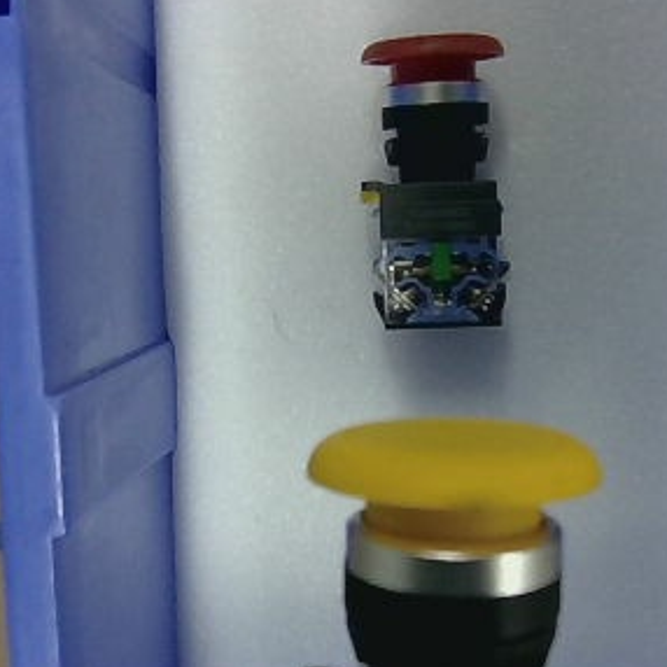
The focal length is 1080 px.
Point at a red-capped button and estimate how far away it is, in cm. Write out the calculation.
Location: (418, 59)
Opposite edges: (365, 62), (502, 54)
Size in the image = √((502 - 365)² + (62 - 54)²) = 137 px
Actual size ≈ 3.7 cm
Depth = focal length · actual size / size in the image = 1080 · 3.7 / 137 = 29.2 cm
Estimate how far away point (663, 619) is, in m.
0.334
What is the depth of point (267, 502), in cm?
33.0
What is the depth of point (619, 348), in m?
0.323
